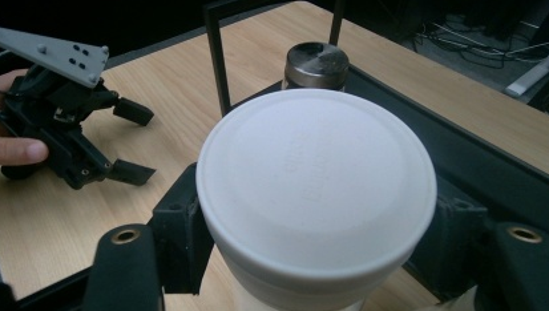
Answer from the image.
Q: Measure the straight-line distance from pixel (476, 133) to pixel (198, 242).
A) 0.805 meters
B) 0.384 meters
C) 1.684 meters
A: B
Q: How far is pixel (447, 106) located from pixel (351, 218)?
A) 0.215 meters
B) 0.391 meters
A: B
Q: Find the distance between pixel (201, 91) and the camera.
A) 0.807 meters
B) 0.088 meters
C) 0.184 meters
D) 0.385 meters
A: D
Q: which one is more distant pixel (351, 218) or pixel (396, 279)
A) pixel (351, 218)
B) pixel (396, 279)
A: B
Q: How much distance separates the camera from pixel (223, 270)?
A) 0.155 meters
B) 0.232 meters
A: B
